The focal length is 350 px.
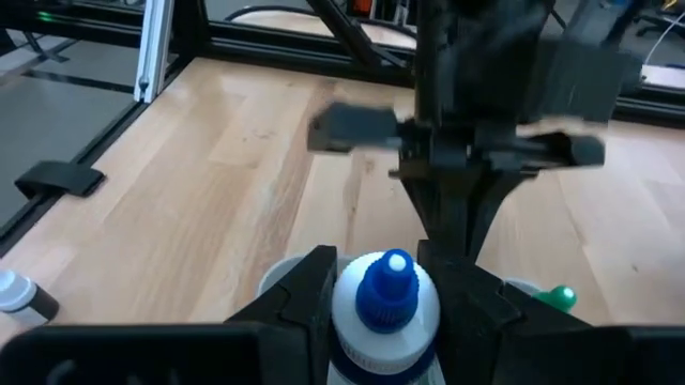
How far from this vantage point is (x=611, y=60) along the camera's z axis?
0.455ft

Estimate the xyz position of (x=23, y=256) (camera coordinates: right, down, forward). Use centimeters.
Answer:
(-21.7, 4.2, 23.3)

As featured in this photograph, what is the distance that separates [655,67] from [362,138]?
60.2 centimetres

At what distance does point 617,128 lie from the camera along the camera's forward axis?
0.407 meters

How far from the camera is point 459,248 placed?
20.1 centimetres

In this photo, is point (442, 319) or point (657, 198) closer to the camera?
point (442, 319)

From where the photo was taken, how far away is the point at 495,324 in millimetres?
61

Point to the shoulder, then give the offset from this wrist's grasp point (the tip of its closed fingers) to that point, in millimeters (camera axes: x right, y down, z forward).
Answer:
(345,310), offset (-10, 10, -25)

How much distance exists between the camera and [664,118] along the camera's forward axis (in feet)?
1.363

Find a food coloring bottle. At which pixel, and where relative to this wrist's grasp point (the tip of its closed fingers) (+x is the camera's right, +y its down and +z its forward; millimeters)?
[382,291], offset (-2, 2, -34)

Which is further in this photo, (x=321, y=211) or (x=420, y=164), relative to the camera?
(x=321, y=211)

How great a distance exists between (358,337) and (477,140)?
0.457 ft

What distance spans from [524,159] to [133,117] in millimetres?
350

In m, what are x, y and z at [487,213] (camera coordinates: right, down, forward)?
(0.083, 0.011, 0.202)

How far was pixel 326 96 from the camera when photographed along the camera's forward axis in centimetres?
40.0

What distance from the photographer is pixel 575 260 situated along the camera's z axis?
27.1cm

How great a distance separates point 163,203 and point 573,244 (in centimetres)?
33.1

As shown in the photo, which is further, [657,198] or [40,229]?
[657,198]

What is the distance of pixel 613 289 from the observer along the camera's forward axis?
256 mm
